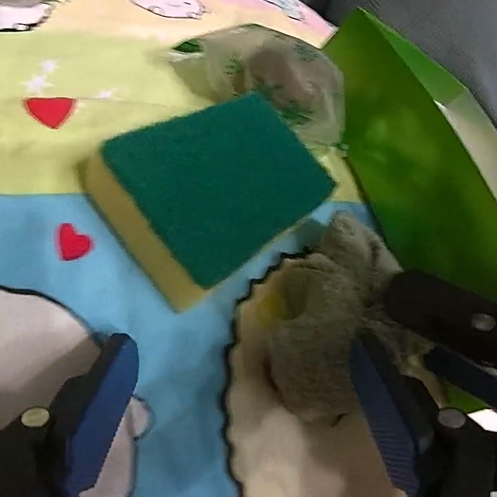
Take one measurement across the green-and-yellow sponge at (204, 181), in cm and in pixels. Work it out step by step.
True span: about 6.1 cm
Edges: (158, 123), (258, 250)
Apparent span = sqrt((258 - 158)^2 + (250 - 123)^2) = 162 px
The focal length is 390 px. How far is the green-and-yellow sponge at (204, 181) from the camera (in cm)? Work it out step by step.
Distance from the camera = focal length * true span / apparent span = 390 * 6.1 / 162 = 14.7 cm
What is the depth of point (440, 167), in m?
0.193
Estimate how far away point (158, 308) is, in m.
0.137
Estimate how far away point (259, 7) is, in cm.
35.8
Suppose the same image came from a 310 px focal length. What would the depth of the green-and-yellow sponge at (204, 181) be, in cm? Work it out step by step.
Distance from the camera = focal length * true span / apparent span = 310 * 6.1 / 162 = 11.7 cm
